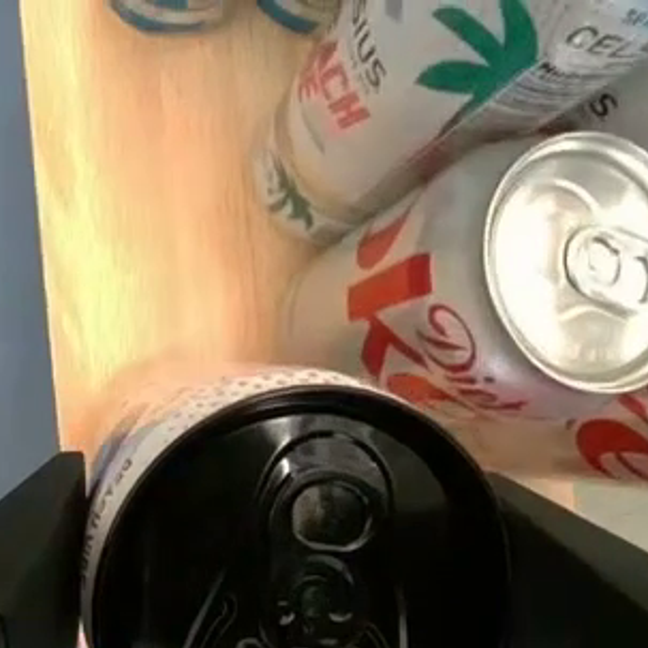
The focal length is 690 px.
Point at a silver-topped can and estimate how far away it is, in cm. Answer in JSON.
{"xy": [510, 298], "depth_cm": 13.5}
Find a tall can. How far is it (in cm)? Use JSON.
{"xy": [296, 606], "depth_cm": 8.7}
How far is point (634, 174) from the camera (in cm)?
14.2
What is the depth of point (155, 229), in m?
0.245
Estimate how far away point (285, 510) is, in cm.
8.6
